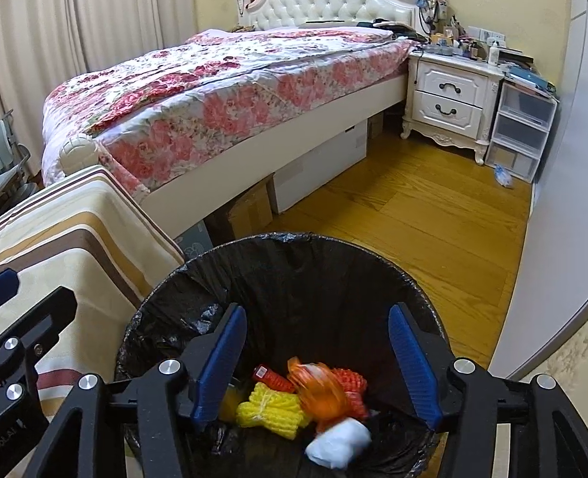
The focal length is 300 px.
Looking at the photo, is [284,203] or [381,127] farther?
[381,127]

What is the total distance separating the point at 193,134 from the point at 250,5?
2430 millimetres

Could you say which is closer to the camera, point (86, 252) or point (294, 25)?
point (86, 252)

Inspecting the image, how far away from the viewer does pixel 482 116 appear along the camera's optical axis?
123.4 cm

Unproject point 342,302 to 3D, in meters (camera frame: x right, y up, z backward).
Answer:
(0.049, -0.064, -0.292)

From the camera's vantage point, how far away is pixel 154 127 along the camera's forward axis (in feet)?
2.011

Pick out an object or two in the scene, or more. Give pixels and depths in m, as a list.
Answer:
- floor (413, 214): 1.159 m
- trash bin (279, 262): 0.303 m

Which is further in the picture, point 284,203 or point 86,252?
point 284,203

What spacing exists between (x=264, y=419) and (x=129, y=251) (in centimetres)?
24.8

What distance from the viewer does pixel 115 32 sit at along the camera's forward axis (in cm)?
188.5

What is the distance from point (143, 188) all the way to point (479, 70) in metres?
1.551

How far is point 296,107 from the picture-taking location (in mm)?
945

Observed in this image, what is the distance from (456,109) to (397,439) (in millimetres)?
1618

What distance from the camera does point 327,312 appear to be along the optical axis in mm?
300

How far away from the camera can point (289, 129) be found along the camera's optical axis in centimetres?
97.3

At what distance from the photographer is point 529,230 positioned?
95.4 centimetres

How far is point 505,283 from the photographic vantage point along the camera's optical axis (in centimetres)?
84.5

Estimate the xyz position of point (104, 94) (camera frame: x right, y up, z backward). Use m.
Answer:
(-0.672, 0.495, -0.781)
